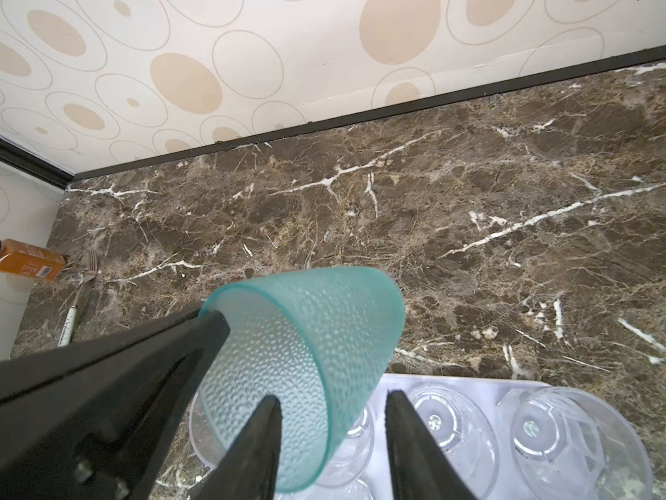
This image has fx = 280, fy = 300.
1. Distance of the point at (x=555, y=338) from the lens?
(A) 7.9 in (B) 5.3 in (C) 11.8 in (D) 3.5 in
C
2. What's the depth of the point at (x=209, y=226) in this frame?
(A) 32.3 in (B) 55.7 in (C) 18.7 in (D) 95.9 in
C
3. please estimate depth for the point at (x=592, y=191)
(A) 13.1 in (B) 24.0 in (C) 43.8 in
A
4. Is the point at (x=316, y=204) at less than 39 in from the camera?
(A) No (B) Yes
B
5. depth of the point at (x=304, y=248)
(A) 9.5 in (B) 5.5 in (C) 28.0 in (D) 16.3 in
D
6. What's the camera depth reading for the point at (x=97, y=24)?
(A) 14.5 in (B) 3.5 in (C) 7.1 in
A
